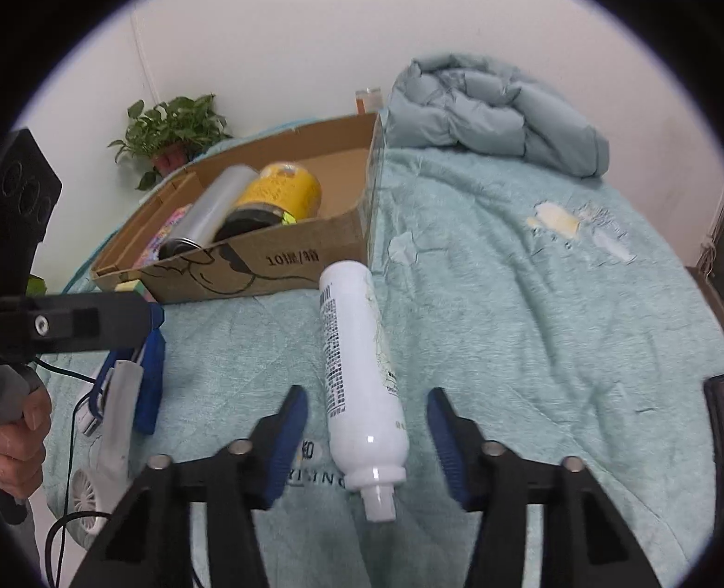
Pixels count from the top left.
**Is it the cardboard box @ (x=289, y=259) or the point at (x=536, y=418) that's farther from the camera?**
the cardboard box @ (x=289, y=259)

**how far away is the point at (x=243, y=118) from the camera in this shot
A rough figure will do.**
96 centimeters

**How far back from the lens is the point at (x=238, y=239)? A rough figure will do.**
23 centimeters

**Let me check the distance from the cardboard box @ (x=289, y=259) to the point at (x=494, y=331). A rough figure will do.**
18 centimeters

**Which one is deeper in the image, the point at (x=429, y=229) or the point at (x=393, y=350)?**
the point at (x=429, y=229)

**How far does the camera sit from the point at (x=494, y=331)? A rough figure will do.**
22 centimeters

**the point at (x=564, y=245) further than 40 centimeters from cam
(Y/N)**
N

